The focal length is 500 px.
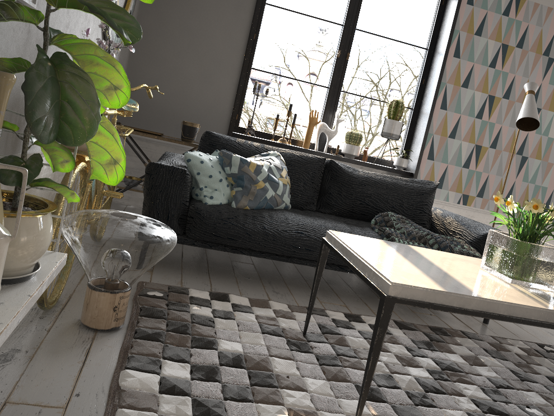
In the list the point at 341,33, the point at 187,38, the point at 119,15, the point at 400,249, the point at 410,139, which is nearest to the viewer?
the point at 119,15

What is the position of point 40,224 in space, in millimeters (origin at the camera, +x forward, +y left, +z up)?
(1196, 568, -39)

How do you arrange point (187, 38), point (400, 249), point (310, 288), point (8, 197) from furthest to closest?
point (187, 38), point (310, 288), point (400, 249), point (8, 197)

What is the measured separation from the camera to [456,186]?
478cm

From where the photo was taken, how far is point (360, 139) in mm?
4593

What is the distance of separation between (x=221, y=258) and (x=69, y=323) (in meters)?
1.40

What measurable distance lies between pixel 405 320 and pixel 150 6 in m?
3.11

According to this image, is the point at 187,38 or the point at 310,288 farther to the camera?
the point at 187,38

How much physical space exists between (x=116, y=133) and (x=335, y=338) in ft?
4.80

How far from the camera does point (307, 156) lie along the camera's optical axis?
11.1ft

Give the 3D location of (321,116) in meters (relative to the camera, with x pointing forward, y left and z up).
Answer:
(4.63, -0.42, 0.86)

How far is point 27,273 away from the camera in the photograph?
1.23 metres

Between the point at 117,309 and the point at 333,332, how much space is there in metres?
1.01

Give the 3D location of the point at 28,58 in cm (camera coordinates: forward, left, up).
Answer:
(168, 86, 52)

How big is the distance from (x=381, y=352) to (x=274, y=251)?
0.80 m

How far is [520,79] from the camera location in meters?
4.69

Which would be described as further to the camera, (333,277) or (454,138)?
(454,138)

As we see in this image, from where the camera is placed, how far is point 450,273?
189 cm

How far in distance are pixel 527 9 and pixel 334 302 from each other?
3.58 meters

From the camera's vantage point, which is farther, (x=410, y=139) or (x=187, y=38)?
(x=410, y=139)

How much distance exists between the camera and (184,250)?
3.26m

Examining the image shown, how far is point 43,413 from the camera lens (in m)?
1.39

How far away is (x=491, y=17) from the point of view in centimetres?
452
